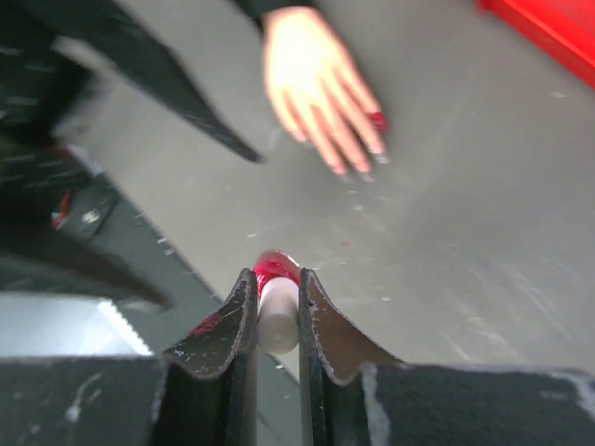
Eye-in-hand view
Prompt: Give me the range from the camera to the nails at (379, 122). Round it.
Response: It's about 39 centimeters away.

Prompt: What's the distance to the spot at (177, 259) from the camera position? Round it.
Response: Around 48 centimeters.

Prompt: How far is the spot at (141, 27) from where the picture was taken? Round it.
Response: Around 15 centimeters.

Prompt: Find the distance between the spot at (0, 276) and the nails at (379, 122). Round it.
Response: Just about 32 centimeters.

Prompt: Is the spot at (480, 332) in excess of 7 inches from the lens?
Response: Yes.

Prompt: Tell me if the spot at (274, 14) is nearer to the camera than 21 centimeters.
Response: No.

